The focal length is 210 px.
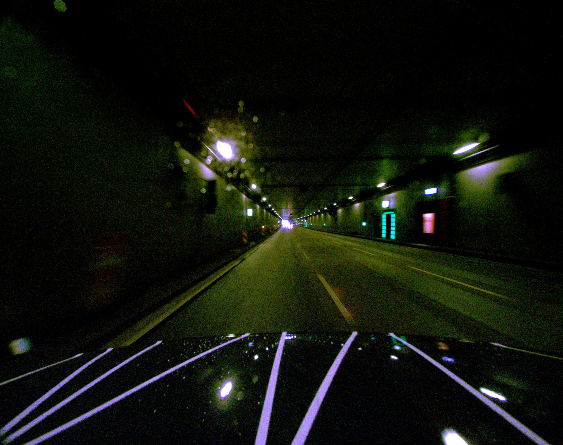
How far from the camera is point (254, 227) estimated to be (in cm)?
2270

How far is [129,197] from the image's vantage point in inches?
188

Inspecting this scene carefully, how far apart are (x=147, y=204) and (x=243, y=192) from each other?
39.0 ft

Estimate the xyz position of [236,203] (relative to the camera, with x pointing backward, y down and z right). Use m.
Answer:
(-14.84, -1.33, -3.16)

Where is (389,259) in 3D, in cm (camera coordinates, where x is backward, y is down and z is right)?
(-908, 161, 477)

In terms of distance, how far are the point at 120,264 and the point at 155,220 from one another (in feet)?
6.41

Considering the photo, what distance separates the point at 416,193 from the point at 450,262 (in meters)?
7.97

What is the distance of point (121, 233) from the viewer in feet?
14.6

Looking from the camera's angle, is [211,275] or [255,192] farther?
[255,192]

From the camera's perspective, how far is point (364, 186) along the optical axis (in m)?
19.8

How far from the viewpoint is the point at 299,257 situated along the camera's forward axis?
10561 mm

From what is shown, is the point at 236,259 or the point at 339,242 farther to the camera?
the point at 339,242

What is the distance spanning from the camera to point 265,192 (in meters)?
21.6

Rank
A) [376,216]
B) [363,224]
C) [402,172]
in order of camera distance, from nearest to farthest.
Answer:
[402,172], [376,216], [363,224]

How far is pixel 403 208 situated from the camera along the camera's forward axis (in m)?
15.9

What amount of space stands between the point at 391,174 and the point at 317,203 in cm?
2175

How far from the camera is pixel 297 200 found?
3005cm

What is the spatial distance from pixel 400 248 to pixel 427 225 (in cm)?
236

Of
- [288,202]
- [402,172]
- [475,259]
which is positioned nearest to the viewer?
[475,259]

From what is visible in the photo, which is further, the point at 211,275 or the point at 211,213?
the point at 211,213

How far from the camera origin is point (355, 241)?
683 inches

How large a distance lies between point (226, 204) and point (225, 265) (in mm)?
4732

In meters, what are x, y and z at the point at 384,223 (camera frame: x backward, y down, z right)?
(-19.12, 0.07, 9.51)
